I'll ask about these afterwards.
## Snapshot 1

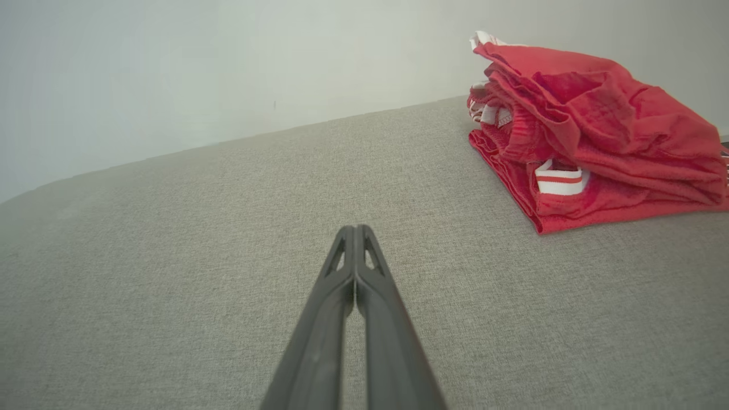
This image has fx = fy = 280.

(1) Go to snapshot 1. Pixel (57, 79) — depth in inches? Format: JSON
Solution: {"answer_in": 21.3}
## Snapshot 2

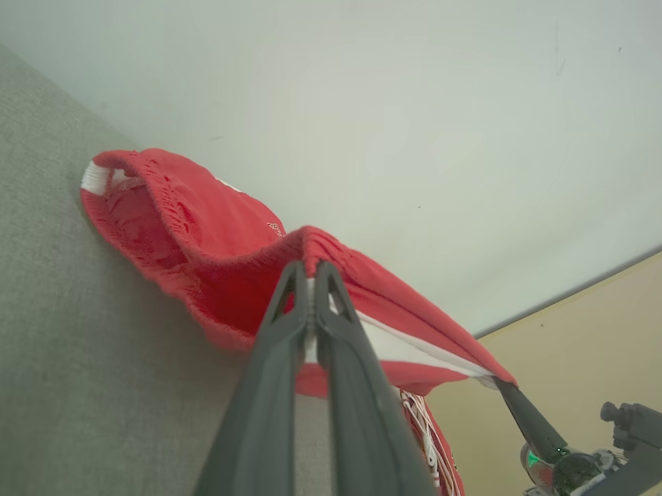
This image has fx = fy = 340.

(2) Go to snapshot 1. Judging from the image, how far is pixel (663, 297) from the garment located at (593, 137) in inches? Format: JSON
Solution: {"answer_in": 4.1}
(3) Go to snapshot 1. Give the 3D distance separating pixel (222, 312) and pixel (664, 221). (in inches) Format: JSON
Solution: {"answer_in": 12.7}
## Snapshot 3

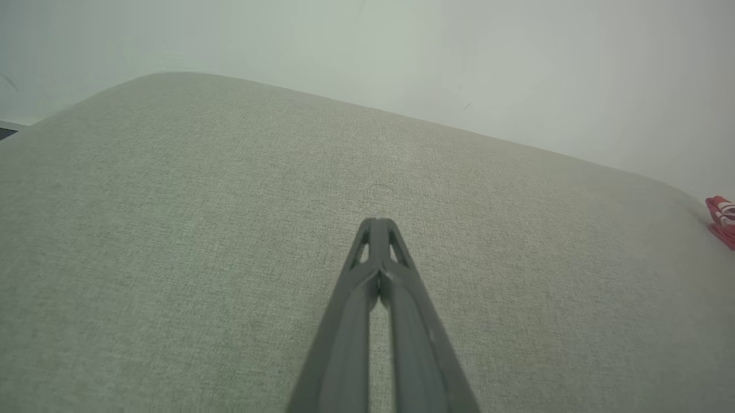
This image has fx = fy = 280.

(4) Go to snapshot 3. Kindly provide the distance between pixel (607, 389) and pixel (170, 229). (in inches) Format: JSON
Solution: {"answer_in": 12.5}
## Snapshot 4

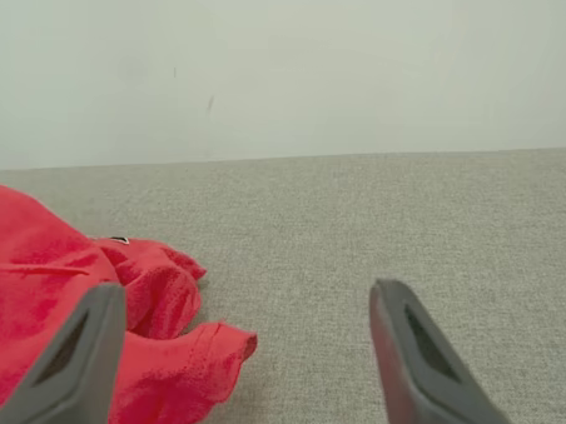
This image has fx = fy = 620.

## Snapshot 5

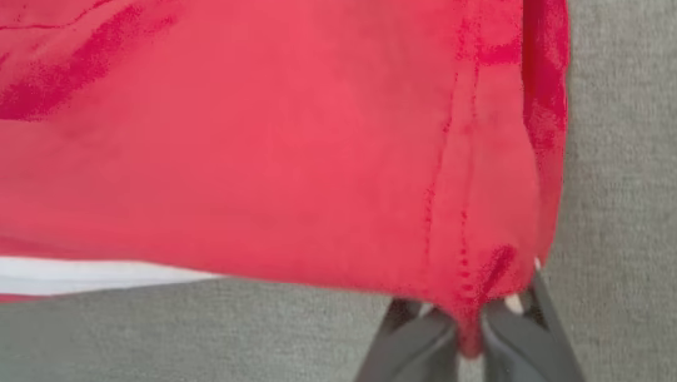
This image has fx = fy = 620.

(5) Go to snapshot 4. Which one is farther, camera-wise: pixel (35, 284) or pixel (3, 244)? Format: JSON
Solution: {"answer": "pixel (3, 244)"}
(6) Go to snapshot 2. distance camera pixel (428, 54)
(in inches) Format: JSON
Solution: {"answer_in": 14.8}
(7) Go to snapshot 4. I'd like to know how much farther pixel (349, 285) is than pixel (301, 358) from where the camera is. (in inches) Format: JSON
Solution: {"answer_in": 1.8}
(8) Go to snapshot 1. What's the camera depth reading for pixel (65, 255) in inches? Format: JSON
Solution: {"answer_in": 10.6}
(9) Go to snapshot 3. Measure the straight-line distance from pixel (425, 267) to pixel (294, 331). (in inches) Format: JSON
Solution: {"answer_in": 4.1}
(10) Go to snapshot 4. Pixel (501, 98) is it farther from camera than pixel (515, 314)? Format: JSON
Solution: {"answer": true}
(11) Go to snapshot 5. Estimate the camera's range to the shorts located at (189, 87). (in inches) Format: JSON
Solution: {"answer_in": 9.1}
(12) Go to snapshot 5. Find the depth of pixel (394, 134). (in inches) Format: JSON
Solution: {"answer_in": 6.9}
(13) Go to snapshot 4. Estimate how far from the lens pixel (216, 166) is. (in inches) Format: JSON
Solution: {"answer_in": 19.1}
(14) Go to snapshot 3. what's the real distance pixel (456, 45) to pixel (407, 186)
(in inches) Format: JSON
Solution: {"answer_in": 17.4}
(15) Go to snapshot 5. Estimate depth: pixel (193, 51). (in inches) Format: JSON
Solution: {"answer_in": 9.4}
